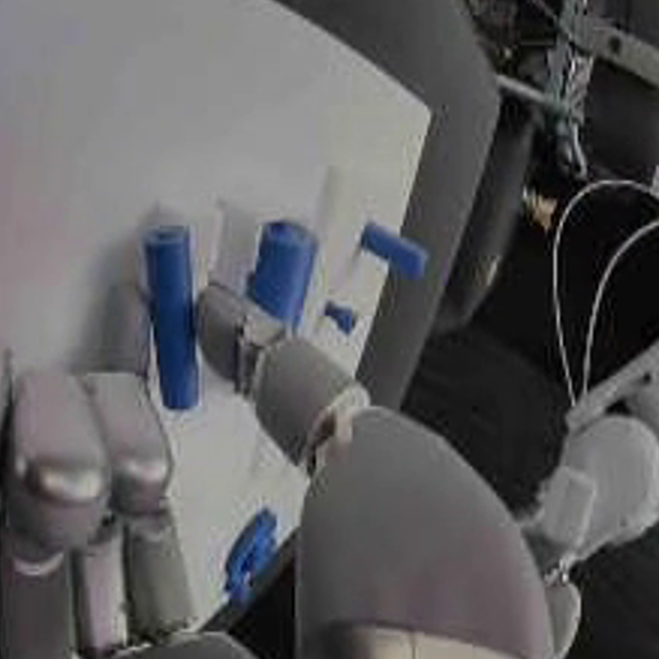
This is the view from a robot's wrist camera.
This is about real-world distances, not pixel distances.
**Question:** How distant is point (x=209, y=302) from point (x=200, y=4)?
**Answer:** ~7.6 cm

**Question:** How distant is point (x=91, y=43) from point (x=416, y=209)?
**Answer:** ~33.5 cm

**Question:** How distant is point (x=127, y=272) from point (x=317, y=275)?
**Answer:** ~12.1 cm

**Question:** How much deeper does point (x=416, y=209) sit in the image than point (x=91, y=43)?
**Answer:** ~30.4 cm

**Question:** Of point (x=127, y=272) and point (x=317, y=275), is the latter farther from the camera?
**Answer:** yes

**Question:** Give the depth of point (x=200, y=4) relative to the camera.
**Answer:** ~10.7 cm

